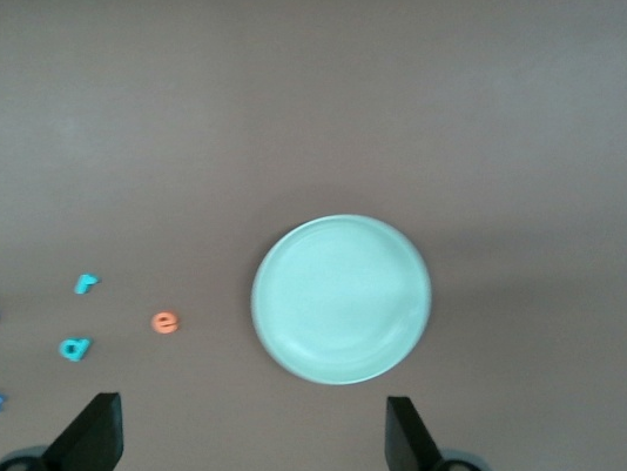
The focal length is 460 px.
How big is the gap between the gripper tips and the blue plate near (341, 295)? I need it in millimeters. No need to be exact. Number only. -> 377
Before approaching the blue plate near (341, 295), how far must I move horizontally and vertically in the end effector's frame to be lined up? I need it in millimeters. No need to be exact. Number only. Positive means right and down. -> 76, 46
